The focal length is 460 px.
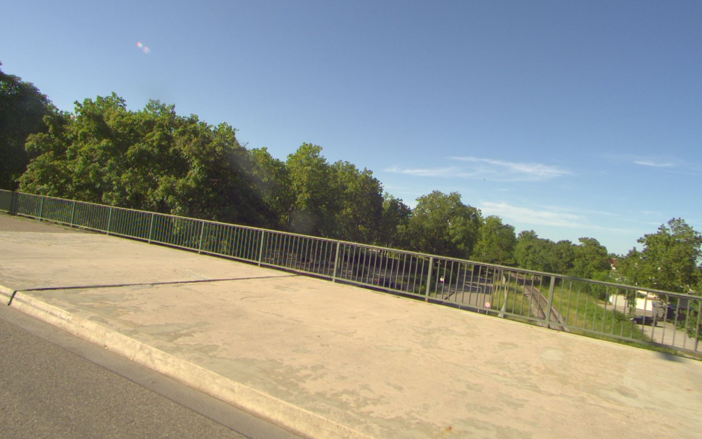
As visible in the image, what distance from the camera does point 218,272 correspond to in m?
10.1

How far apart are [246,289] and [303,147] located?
46.4 meters

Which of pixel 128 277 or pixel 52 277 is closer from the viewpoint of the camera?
pixel 52 277

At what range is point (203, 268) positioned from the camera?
1037cm

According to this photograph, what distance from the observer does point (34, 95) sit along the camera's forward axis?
3244 centimetres

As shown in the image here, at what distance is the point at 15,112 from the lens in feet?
101

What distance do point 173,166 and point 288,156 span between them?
117ft

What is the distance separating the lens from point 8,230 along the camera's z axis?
13659mm

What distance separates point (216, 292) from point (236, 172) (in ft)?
47.4

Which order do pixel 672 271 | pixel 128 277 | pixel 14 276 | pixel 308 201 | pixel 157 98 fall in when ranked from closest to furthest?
pixel 14 276 < pixel 128 277 < pixel 157 98 < pixel 308 201 < pixel 672 271

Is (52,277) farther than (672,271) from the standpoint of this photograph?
No

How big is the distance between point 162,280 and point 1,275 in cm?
231

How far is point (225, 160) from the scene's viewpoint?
59.7ft

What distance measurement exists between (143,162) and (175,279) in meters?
13.1

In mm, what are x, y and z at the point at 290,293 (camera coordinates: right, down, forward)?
(-1140, 1336, 8582)

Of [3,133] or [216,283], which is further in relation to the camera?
[3,133]

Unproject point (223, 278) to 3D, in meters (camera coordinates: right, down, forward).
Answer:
(-2.59, 1.15, 9.31)

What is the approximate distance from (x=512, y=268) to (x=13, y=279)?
8134 millimetres

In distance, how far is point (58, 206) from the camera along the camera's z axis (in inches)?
676

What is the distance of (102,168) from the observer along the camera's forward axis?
20179 millimetres

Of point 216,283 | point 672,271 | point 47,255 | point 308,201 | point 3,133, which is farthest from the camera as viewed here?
point 672,271

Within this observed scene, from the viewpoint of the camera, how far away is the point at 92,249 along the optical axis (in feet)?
37.8

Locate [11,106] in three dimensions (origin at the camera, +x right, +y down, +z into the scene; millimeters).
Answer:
(-22578, -7199, 30711)
